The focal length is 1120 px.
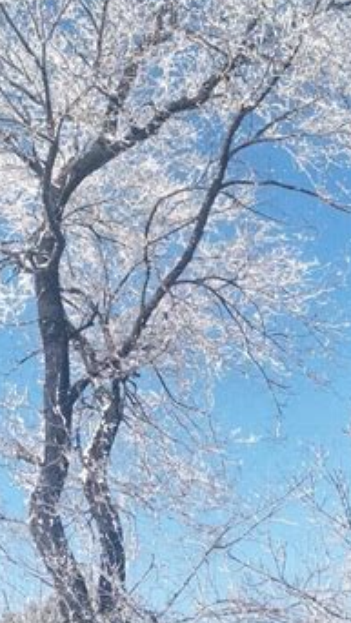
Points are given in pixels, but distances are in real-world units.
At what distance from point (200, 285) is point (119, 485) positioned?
150 cm

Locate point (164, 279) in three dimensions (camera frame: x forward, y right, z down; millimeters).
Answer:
(5888, -58, -171)

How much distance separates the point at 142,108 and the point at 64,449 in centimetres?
193

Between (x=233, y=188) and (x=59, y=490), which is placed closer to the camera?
(x=59, y=490)

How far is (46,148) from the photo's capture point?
20.0ft

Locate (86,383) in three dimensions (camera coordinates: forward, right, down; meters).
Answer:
(5.87, -0.47, 0.37)

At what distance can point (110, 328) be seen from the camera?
6031mm

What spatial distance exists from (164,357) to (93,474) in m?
1.17

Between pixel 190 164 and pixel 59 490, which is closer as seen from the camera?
pixel 59 490

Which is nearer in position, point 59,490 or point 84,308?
point 59,490

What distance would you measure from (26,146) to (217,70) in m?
1.18

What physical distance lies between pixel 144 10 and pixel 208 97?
1.90ft

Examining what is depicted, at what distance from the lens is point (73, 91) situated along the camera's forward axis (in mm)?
5839

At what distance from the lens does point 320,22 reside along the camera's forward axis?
564 centimetres

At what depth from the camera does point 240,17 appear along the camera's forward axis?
569cm

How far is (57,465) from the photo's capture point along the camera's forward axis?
5455 mm

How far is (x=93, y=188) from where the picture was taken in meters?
6.82

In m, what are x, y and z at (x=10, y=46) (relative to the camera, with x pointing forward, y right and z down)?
(5.70, -0.85, -1.37)

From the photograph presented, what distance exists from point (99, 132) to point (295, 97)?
1069mm

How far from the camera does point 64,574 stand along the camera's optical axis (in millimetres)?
5206

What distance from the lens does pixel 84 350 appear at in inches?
238
